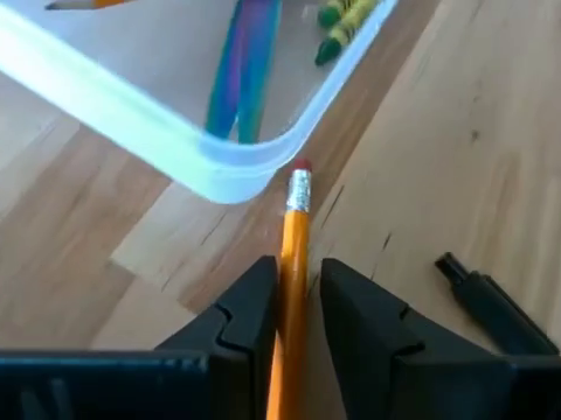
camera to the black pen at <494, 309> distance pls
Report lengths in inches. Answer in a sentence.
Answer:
Looking through the camera, the black pen at <494, 309> is about 3.7 inches away.
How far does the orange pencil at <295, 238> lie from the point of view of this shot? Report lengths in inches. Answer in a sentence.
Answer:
From where the picture was taken, the orange pencil at <295, 238> is about 3.7 inches away.
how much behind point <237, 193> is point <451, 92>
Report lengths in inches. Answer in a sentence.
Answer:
Measured from the camera, point <451, 92> sits behind point <237, 193> by 0.9 inches.
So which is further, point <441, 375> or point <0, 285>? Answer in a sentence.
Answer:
Checking point <441, 375> against point <0, 285>, the farther from the camera turns out to be point <0, 285>.
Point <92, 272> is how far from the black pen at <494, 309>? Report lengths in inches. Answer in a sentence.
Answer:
The vector from the black pen at <494, 309> to point <92, 272> has a length of 3.8 inches.
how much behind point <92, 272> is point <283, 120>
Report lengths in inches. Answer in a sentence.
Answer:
Point <283, 120> is farther from the camera than point <92, 272> by 0.9 inches.
